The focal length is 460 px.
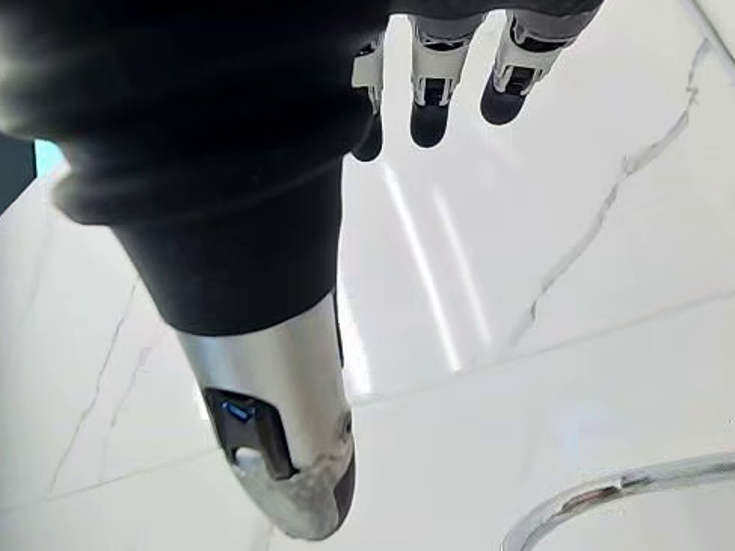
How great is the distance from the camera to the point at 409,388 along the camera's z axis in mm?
508

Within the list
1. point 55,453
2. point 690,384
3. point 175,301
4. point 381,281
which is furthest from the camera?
point 55,453

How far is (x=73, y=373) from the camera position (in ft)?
2.486

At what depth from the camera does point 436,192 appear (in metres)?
0.537

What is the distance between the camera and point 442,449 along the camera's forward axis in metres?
0.476

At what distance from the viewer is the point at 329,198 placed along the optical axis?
6.6cm

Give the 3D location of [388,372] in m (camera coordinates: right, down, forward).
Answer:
(0.024, 0.109, 0.522)

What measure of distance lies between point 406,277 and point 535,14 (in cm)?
44.3

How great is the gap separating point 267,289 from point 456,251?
18.53 inches

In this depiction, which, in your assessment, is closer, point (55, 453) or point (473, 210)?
point (473, 210)

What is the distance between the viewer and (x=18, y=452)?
787 millimetres

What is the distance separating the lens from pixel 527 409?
454 mm

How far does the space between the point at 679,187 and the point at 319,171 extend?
1.529 ft

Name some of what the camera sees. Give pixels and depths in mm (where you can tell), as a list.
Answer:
- marble wall (580, 234): 463 mm
- tap (551, 507)

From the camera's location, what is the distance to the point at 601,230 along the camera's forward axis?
0.455 meters

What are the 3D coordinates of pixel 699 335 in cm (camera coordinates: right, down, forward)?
(27.6, 5.0, 40.9)

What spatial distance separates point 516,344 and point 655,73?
0.278 meters

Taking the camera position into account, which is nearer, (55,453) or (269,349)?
(269,349)
